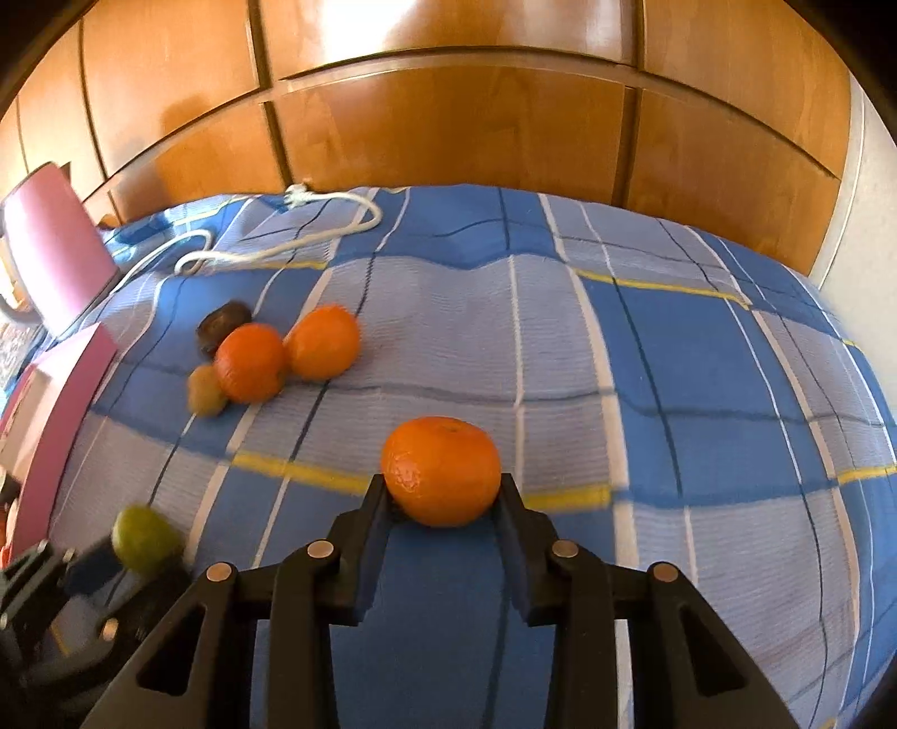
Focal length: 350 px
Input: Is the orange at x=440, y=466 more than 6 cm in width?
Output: nope
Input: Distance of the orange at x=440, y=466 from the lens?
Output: 10.0 cm
